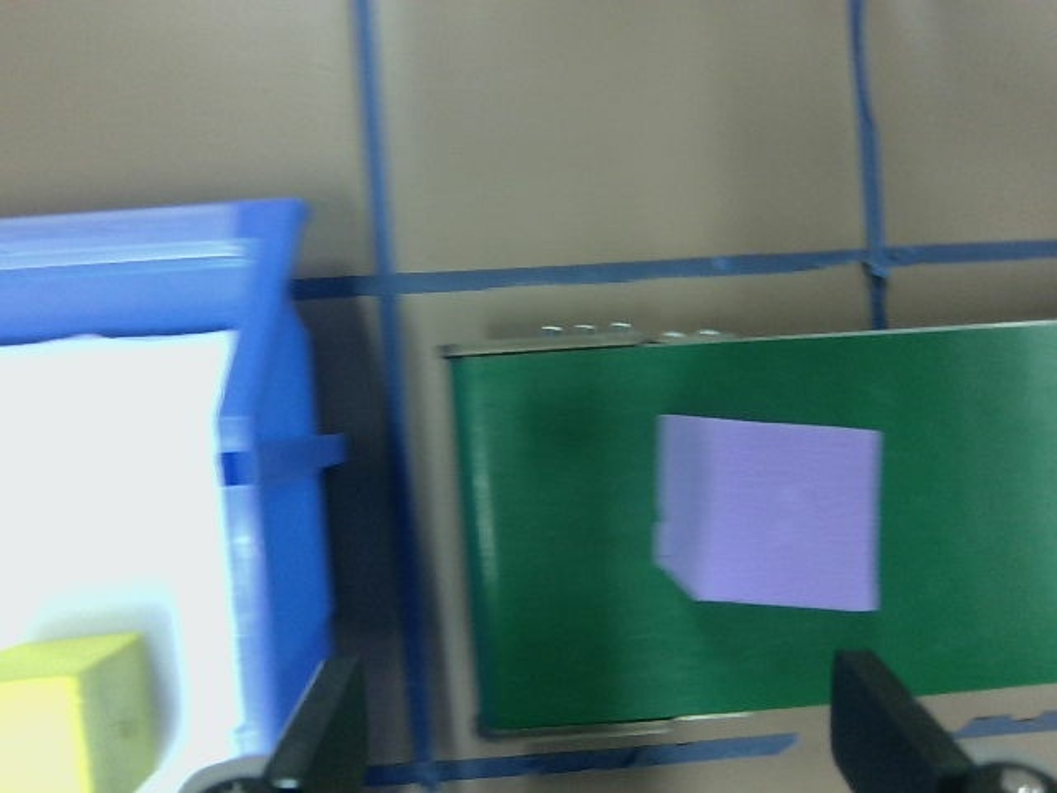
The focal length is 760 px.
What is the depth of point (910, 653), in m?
0.31
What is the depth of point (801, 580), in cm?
30.1
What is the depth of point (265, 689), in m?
0.24
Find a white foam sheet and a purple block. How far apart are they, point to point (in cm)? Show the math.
White foam sheet: pixel (111, 504), depth ~ 33.4 cm
Purple block: pixel (768, 504), depth ~ 30.0 cm
Difference across the image ~ 27.7 cm
Depth difference = 33.4 - 30.0 = 3.4 cm
Total distance = sqrt(difference across the image**2 + depth difference**2) = sqrt(27.7**2 + 3.4**2) = 27.9 cm
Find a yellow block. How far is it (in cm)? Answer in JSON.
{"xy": [78, 731], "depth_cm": 28.7}
